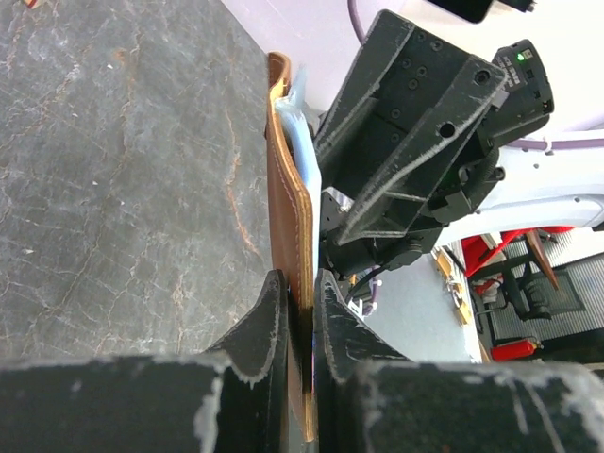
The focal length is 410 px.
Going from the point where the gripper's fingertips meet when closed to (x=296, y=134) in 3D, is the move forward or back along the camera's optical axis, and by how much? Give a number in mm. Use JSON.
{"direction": "back", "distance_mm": 29}

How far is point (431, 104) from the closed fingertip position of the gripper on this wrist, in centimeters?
13.6

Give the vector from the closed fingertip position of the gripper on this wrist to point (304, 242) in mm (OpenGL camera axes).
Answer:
(0, 15, 40)

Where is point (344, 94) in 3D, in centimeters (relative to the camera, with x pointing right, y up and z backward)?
(2.2, 6.7, -20.7)

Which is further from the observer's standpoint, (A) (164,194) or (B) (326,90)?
(B) (326,90)

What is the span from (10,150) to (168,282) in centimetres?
13.7

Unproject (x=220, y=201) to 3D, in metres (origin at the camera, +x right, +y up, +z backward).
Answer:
(-0.081, 0.025, -0.405)

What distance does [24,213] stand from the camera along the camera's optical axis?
0.255 meters

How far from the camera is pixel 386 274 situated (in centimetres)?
65.3

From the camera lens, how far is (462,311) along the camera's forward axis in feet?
2.781

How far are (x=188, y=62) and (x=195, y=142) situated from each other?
10.8 centimetres

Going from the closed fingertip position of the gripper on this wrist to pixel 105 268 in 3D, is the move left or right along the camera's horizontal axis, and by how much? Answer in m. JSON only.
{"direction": "left", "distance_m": 0.137}

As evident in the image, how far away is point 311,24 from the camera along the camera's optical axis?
1.998ft

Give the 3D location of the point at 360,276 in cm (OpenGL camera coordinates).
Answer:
(8.5, -7.1, -58.8)

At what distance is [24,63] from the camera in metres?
0.295

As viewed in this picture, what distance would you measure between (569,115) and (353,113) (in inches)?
28.11

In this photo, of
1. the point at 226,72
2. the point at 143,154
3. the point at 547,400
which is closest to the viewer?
the point at 547,400

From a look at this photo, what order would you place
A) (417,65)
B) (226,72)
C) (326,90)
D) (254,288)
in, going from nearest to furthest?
(417,65) → (254,288) → (226,72) → (326,90)

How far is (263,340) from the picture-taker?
0.278 ft

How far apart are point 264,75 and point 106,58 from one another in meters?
0.264

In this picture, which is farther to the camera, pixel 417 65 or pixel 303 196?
pixel 417 65

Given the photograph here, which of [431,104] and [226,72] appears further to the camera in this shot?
[226,72]

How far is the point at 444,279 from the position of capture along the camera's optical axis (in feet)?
2.870

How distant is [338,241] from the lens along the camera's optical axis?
0.178 metres

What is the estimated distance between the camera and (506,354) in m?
3.591

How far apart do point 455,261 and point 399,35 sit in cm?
87.1

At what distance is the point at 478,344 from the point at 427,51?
0.830 metres
